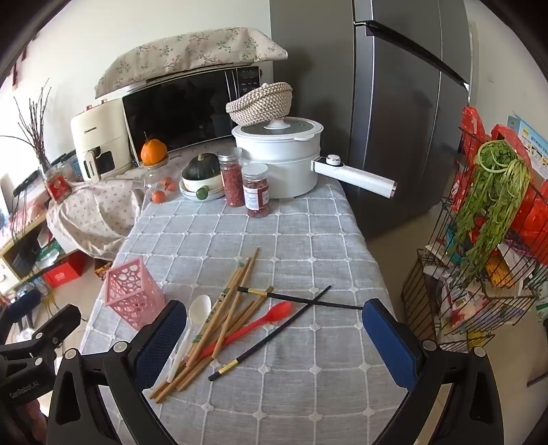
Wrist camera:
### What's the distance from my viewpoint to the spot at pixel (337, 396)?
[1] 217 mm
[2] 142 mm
[1] 217 mm

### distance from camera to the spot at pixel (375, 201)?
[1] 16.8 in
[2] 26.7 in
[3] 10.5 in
[2] 26.7 in

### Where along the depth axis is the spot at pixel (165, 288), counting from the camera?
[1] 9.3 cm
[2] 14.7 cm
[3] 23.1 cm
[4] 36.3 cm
[4] 36.3 cm

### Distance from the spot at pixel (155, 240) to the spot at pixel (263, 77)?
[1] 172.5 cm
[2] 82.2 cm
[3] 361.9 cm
[2] 82.2 cm

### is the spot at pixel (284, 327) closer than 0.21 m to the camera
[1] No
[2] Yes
[1] No

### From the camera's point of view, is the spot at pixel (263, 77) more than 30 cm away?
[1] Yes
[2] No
[1] Yes

